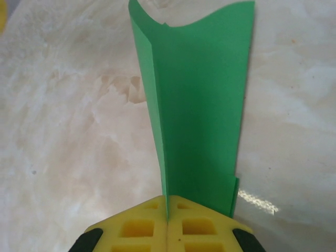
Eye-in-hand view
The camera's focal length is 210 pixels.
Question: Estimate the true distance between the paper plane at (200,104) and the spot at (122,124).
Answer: Straight-line distance, the paper plane at (200,104) to the spot at (122,124): 5.6 cm.

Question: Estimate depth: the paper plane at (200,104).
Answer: From the look of it, the paper plane at (200,104) is 11.3 cm from the camera.

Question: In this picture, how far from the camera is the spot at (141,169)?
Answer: The camera sees the spot at (141,169) at a depth of 11.9 cm.

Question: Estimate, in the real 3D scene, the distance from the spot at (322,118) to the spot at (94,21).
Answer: The segment joining the spot at (322,118) and the spot at (94,21) has a length of 22.5 cm.

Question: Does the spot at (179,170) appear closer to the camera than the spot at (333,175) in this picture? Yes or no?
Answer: no

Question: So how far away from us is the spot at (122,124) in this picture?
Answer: In camera coordinates, the spot at (122,124) has a depth of 14.0 cm.

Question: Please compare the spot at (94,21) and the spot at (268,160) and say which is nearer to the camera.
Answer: Between the spot at (268,160) and the spot at (94,21), the nearer to the camera turns out to be the spot at (268,160).

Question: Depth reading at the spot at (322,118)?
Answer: From where the picture was taken, the spot at (322,118) is about 8.3 cm away.

